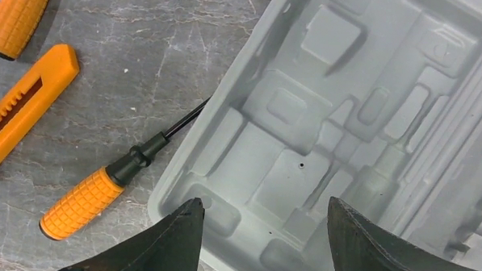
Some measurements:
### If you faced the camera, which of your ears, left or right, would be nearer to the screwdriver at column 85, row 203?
Right.

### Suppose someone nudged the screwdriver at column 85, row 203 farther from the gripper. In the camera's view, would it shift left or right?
Left.

